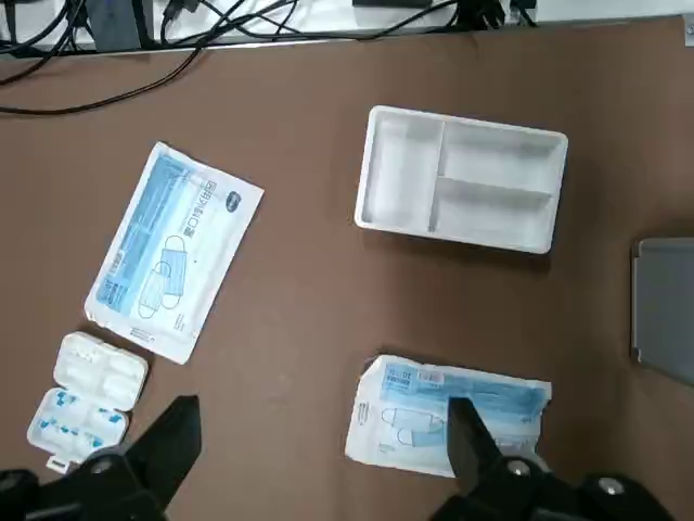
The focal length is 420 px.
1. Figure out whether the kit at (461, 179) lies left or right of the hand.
right
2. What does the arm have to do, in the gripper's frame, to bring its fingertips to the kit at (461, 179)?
14.2 cm right, 11.1 cm up and 38.7 cm forward
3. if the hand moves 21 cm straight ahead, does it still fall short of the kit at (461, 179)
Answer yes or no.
yes
